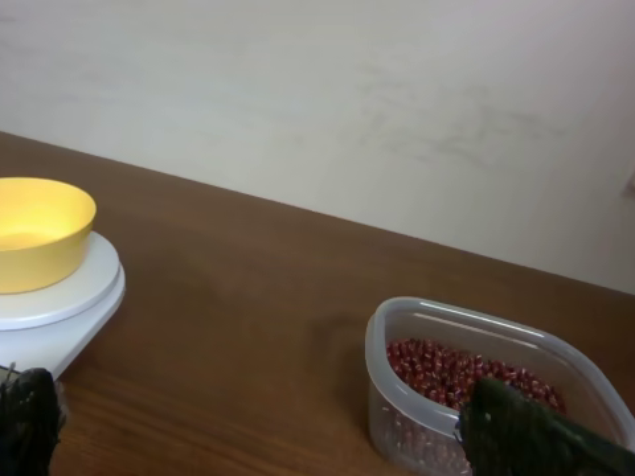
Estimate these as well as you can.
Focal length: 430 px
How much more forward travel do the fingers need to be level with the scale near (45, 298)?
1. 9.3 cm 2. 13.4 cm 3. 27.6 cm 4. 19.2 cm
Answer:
4
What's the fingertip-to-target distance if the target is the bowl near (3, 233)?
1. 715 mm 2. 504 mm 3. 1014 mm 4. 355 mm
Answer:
4
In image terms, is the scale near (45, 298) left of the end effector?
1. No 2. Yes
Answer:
2
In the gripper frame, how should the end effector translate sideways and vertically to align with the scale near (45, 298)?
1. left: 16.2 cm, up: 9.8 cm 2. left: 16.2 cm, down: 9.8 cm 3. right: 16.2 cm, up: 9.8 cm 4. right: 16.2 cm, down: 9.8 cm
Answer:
2
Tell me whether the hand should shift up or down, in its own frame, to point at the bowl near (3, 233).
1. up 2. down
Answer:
2
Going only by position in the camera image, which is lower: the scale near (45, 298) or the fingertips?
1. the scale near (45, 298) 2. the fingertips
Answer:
2
